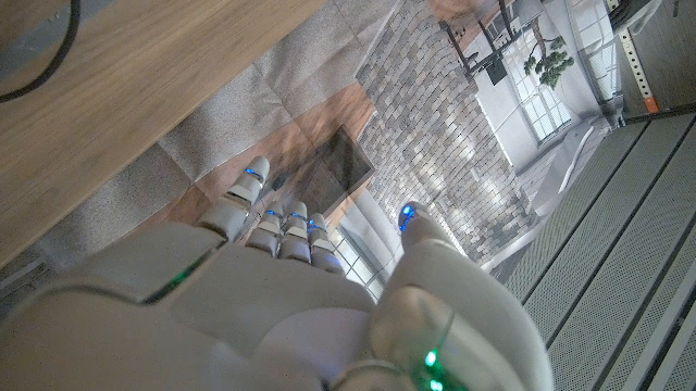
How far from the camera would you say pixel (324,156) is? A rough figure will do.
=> 524 millimeters
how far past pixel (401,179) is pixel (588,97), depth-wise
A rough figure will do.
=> 210 millimeters
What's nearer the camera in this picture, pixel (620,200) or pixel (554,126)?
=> pixel (554,126)
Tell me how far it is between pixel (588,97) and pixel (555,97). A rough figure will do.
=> 154 millimeters
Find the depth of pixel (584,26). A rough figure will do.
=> 758 millimeters
